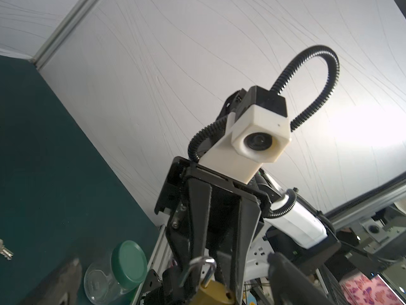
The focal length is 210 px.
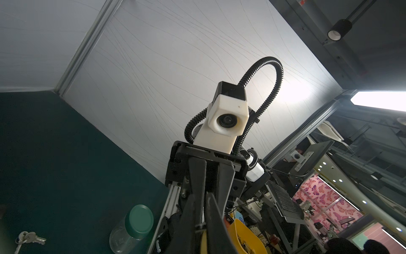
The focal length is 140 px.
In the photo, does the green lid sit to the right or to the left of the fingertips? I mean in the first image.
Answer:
left
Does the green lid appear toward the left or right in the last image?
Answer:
left
